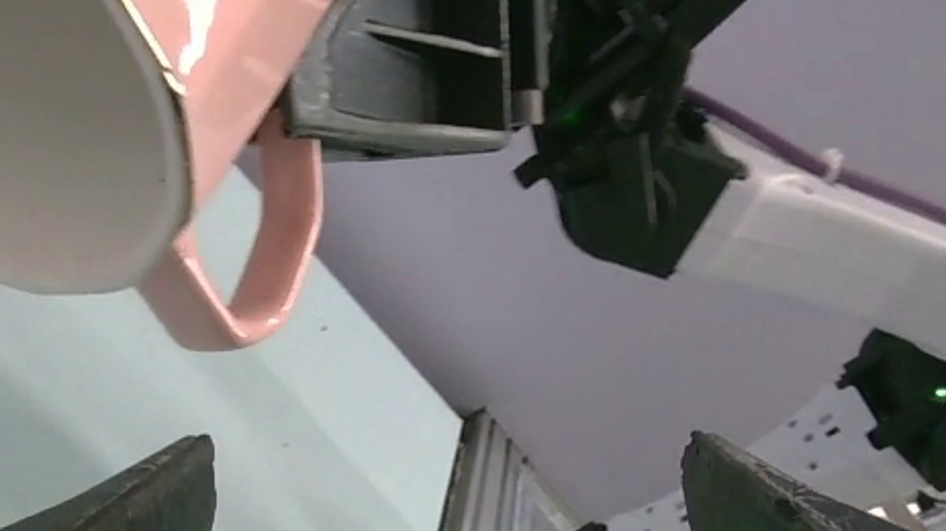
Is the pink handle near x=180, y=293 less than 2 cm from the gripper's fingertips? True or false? False.
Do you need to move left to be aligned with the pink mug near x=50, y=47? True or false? True.
